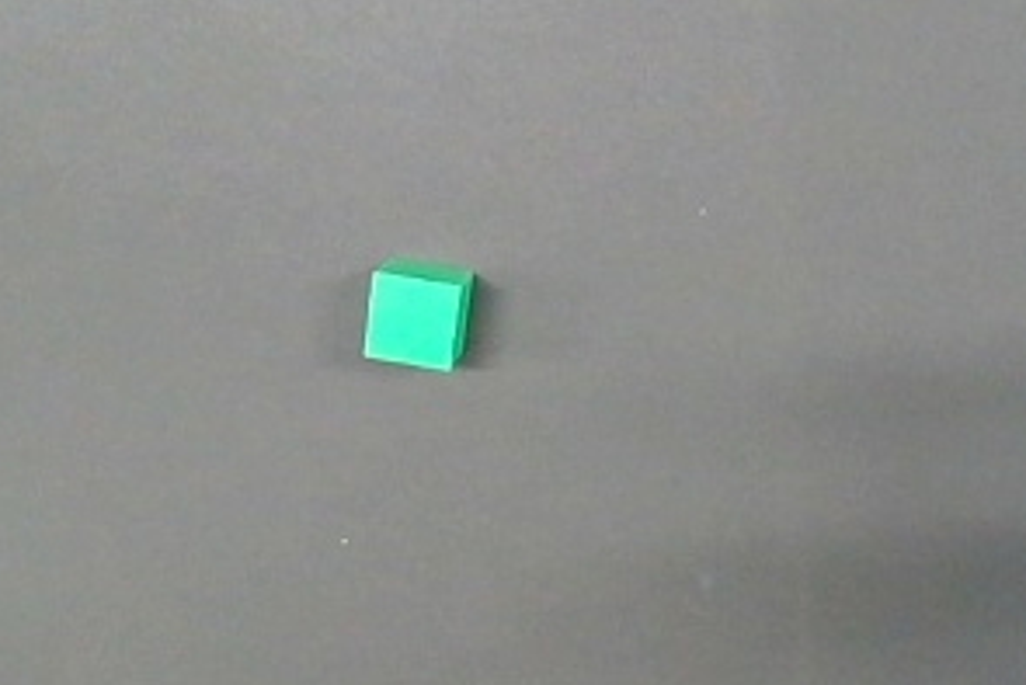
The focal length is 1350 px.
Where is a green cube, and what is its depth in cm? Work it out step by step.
Position in the image: (419, 300)
Endpoints: (409, 363), (426, 264)
Size in pixels = √((426 - 409)² + (363 - 264)²) = 100 px
Physical size ≈ 4.0 cm
Distance = focal length · physical size / size in pixels = 1350 · 4.0 / 100 = 54.0 cm
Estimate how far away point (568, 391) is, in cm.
57.3
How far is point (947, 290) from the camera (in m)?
0.558
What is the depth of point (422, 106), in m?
0.543
